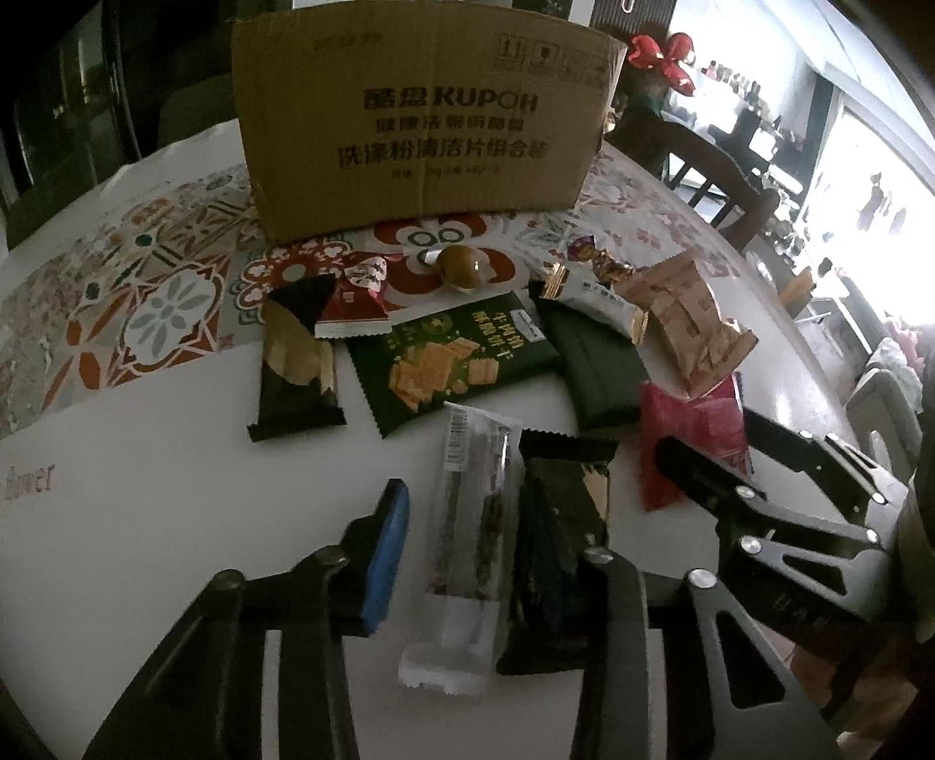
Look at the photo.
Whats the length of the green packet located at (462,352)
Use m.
Around 0.083 metres.
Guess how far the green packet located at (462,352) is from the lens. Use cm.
Around 15.3 centimetres.
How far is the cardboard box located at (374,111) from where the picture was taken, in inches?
Around 5.6 inches.
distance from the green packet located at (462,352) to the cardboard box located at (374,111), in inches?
Around 5.5 inches.
